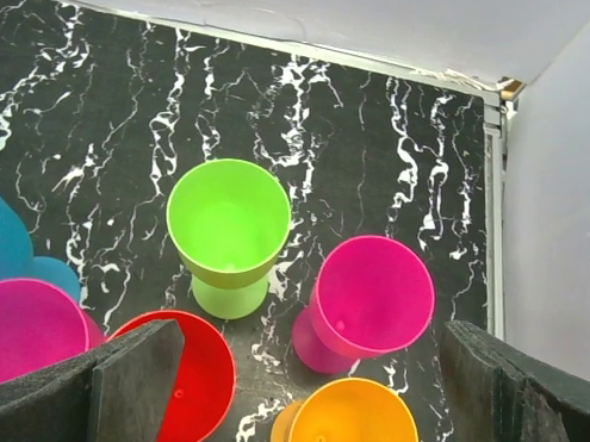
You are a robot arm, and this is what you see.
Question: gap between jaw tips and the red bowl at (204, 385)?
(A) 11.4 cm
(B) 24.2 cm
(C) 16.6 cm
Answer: (B)

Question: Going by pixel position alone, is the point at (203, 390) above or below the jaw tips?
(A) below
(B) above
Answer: (A)

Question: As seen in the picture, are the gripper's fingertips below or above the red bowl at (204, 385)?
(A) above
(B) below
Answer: (A)

